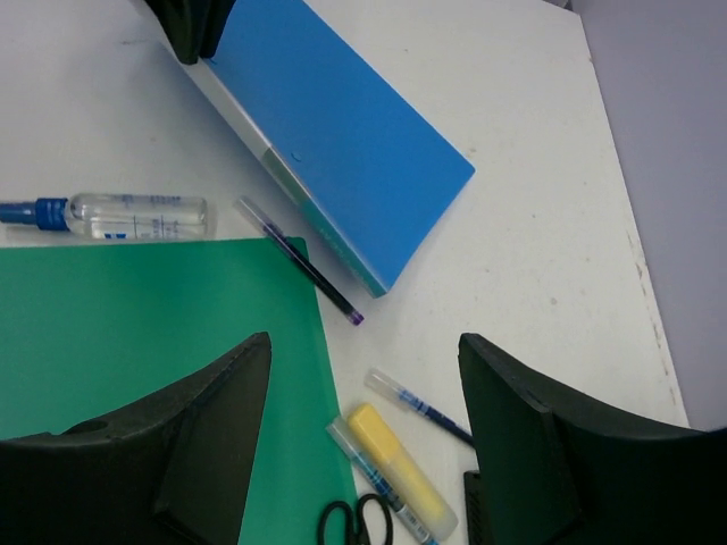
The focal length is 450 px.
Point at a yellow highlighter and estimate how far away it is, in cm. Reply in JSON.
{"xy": [369, 428], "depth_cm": 33.0}
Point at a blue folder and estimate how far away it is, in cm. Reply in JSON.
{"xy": [377, 176], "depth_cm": 36.2}
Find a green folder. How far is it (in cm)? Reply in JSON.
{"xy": [105, 324], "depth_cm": 29.7}
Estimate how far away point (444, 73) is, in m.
0.514
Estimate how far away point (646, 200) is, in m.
0.545
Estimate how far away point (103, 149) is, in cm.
34.0
